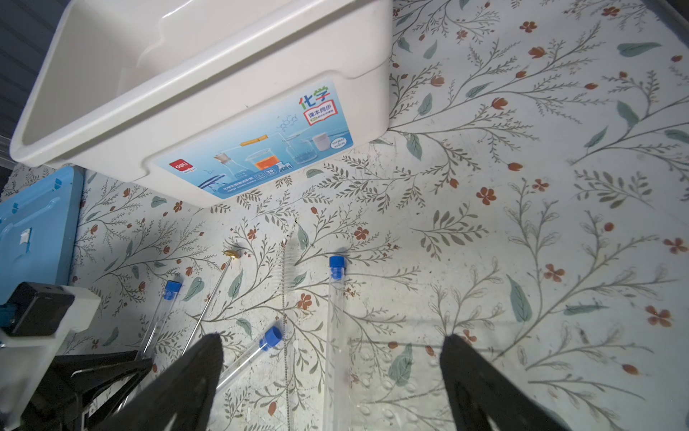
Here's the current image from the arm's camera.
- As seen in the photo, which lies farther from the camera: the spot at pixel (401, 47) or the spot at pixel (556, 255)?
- The spot at pixel (401, 47).
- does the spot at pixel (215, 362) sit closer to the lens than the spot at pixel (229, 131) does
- Yes.
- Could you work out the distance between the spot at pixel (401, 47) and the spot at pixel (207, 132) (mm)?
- 281 mm.
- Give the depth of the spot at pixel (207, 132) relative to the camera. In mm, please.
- 209 mm.
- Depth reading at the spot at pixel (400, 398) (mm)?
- 203 mm.
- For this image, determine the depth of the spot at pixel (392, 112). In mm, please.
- 302 mm.
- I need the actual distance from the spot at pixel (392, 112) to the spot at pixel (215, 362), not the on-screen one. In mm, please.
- 296 mm.
